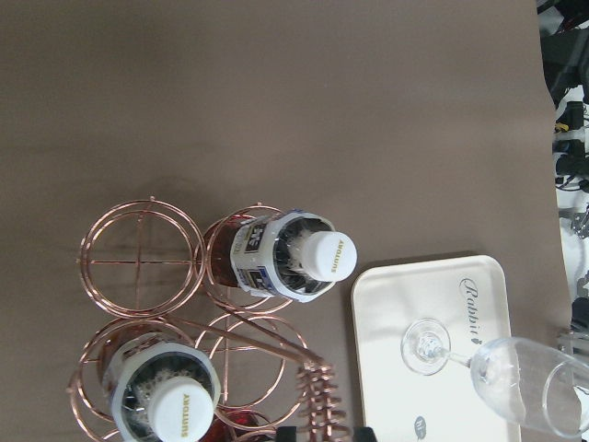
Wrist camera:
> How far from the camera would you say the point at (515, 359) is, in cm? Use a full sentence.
In camera coordinates, the point at (515, 359) has a depth of 37.5 cm.
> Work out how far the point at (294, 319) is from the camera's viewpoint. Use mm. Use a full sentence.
In camera coordinates, the point at (294, 319) has a depth of 482 mm.
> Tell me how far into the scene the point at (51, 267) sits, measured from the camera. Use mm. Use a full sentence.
The estimated depth of the point at (51, 267) from the camera is 409 mm.
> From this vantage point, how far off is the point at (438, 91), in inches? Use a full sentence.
The camera sees the point at (438, 91) at a depth of 22.1 in.
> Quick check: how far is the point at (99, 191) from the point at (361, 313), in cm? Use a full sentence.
The vector from the point at (99, 191) to the point at (361, 313) has a length of 31.7 cm.
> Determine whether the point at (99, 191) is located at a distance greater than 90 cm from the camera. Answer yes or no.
No
